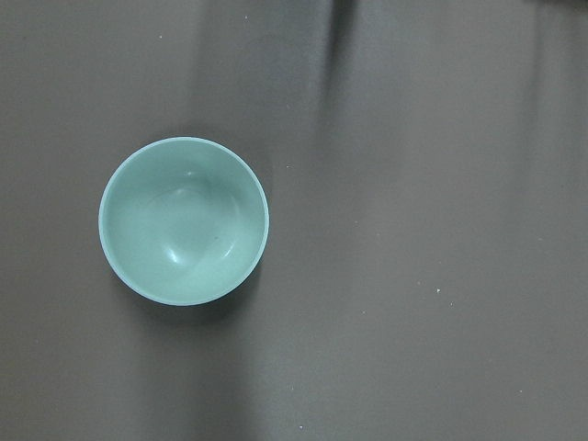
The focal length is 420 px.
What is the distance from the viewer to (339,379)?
0.39m

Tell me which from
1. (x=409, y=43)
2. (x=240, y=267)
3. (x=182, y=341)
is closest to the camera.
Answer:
(x=240, y=267)

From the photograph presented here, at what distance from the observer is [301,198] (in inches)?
15.81

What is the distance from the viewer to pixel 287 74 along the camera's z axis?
408 millimetres

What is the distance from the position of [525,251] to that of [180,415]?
357 mm

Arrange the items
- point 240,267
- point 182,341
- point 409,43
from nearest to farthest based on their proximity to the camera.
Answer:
point 240,267, point 182,341, point 409,43

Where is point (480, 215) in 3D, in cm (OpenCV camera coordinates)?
(17.8, -0.4, 40.7)

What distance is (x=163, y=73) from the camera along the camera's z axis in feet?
1.32

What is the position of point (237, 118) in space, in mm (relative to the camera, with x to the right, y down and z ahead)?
(-55, -96, 403)

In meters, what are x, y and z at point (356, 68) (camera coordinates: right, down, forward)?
(0.060, -0.146, 0.411)

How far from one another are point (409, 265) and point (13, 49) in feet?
1.40

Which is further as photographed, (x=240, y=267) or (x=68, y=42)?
(x=68, y=42)

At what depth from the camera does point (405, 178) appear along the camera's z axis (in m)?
0.41

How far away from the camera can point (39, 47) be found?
1.308 ft

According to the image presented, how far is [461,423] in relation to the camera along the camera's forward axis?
15.56 inches

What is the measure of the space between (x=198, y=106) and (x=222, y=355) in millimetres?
233

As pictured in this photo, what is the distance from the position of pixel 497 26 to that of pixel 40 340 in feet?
1.73

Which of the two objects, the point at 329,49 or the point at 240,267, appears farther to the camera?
the point at 329,49

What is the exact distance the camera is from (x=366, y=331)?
39.7cm

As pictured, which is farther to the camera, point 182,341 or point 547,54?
point 547,54

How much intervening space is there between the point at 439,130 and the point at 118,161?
306mm

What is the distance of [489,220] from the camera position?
1.337ft

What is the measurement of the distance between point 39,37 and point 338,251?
1.140 ft
